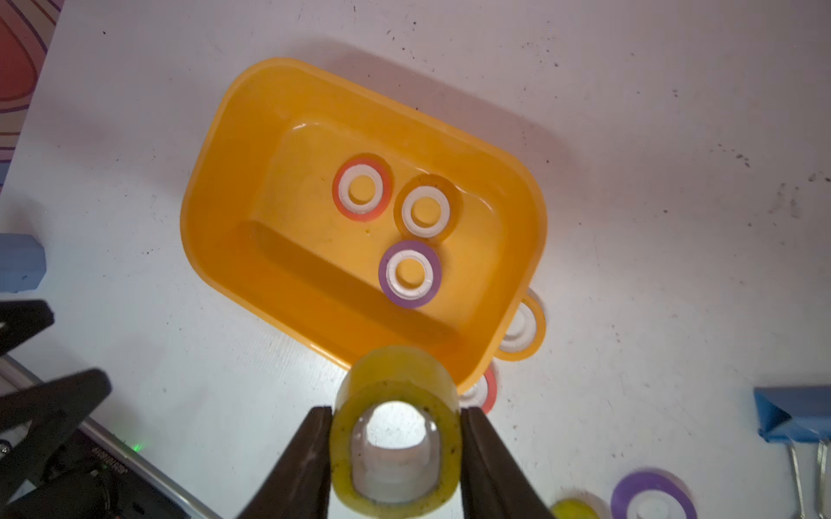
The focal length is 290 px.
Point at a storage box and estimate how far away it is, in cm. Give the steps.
Pixel: (214, 188)
Edge pixels: (197, 159), (541, 310)
Apparent size = √((541 − 197)² + (310 − 159)²) = 376 px
Actual size ≈ 30.0 cm
Depth = focal length × actual size / apparent size = 290 × 30.0 / 376 = 23.1 cm
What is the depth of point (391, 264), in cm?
25.0
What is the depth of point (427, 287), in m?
0.25
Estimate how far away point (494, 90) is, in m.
0.25
